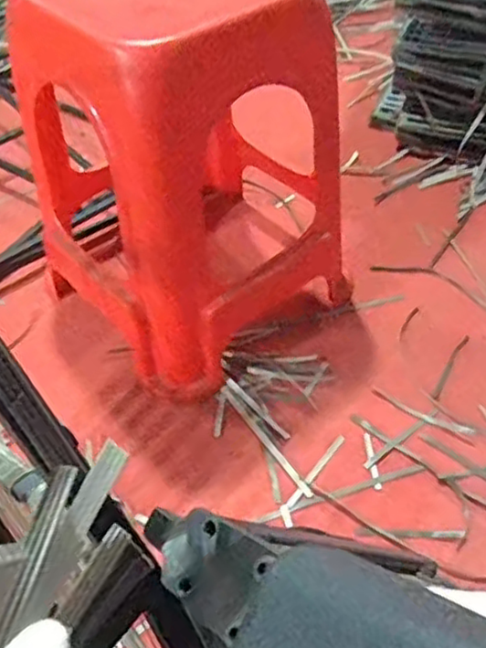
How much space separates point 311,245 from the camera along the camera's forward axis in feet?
3.624

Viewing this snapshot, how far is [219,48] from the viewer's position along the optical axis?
75.4 centimetres

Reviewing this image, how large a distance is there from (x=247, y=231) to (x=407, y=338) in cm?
35.7

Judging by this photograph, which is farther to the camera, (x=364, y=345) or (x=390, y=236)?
(x=390, y=236)

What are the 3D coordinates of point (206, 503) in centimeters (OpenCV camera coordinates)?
(-4.7, 23.3, 88.5)

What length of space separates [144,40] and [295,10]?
179 mm

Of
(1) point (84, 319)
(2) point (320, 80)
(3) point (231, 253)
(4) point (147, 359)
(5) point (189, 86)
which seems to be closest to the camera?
(5) point (189, 86)

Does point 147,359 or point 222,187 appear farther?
point 222,187

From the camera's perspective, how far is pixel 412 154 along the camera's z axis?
1399 millimetres

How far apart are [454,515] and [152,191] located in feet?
1.796

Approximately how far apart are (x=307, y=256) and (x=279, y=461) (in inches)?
14.27

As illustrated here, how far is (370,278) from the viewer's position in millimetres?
1135

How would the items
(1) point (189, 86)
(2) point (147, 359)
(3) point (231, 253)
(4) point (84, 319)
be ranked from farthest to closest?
(3) point (231, 253) → (4) point (84, 319) → (2) point (147, 359) → (1) point (189, 86)

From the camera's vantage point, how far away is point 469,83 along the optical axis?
126.7cm

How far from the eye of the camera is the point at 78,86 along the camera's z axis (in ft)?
2.509

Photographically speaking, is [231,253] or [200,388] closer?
[200,388]

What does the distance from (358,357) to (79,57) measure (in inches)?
22.39

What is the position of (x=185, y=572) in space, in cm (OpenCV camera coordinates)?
(-1.9, 8.1, 22.2)

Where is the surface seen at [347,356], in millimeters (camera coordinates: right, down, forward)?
(158, 50, 1023)

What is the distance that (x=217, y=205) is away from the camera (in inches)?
48.55

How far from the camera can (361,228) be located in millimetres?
1221

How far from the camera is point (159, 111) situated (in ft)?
2.470

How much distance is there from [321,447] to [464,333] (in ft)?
1.047
